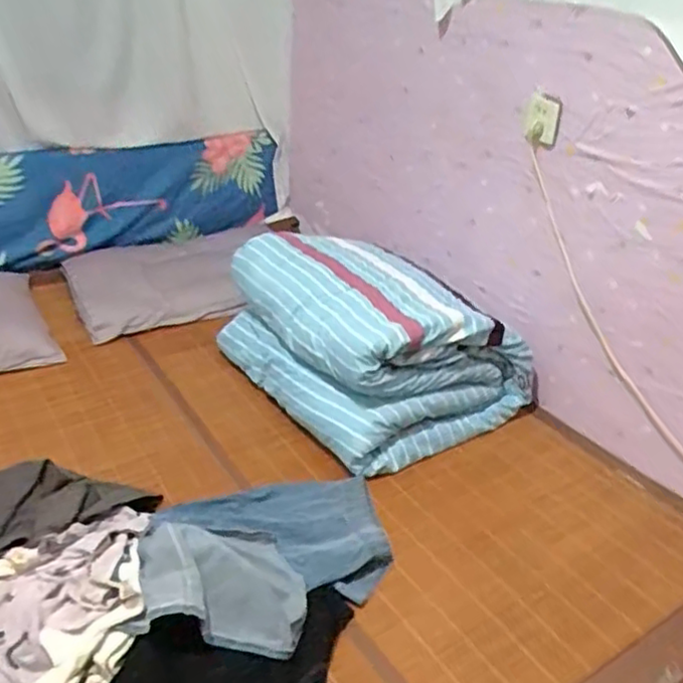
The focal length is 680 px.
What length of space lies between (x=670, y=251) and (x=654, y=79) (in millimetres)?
317

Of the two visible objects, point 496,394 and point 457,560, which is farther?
point 496,394

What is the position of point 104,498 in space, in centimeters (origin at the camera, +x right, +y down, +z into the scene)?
(-45.3, 30.0, 130.5)

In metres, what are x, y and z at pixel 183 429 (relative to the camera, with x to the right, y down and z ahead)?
(-0.378, 0.210, 1.638)

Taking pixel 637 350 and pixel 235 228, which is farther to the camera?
pixel 235 228

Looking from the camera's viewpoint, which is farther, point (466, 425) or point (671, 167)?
point (466, 425)

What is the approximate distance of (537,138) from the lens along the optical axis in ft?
4.875

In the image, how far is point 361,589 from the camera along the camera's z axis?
117.1 centimetres

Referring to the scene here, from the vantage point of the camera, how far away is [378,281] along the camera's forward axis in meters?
1.630

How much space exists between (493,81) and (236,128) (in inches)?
43.07

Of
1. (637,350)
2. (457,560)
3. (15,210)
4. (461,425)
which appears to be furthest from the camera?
(15,210)

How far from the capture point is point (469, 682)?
1033 millimetres

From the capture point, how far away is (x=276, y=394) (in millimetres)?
1634

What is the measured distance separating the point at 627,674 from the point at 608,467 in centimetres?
51.5

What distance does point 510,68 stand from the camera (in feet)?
4.875

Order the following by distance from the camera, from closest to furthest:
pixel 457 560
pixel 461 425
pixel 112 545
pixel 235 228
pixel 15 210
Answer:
pixel 112 545
pixel 457 560
pixel 461 425
pixel 15 210
pixel 235 228

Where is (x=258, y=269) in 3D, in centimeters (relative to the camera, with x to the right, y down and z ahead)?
(-19.6, -17.0, 161.0)

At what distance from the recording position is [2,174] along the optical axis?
2.047 m

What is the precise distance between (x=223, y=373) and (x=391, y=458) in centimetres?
60.0

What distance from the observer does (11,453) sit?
155.8 centimetres

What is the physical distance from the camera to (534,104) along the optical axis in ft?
4.840

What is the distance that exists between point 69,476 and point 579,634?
0.999 meters

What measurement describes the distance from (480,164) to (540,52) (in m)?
0.257
